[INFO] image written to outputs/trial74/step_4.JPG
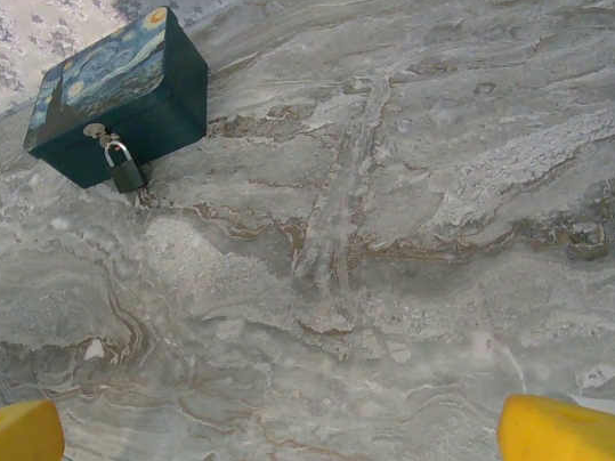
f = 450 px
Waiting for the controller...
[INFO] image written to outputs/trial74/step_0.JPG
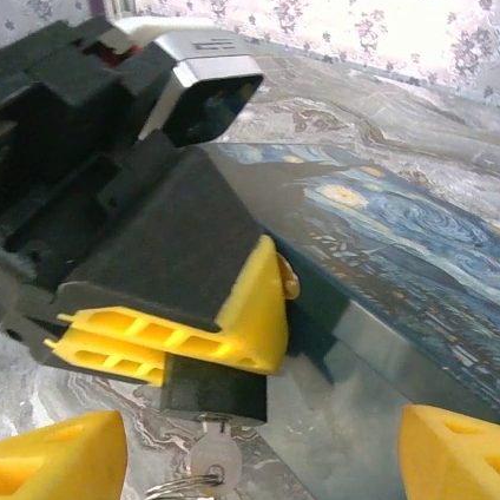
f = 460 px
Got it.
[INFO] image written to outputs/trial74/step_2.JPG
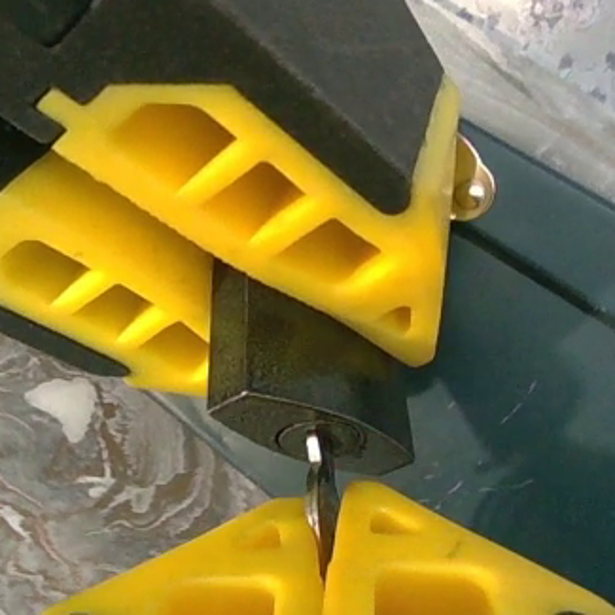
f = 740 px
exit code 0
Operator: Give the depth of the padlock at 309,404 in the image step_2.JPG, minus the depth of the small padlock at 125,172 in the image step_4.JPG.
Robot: -13.7 in.
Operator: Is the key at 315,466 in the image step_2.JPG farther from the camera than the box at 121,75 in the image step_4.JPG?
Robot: No.
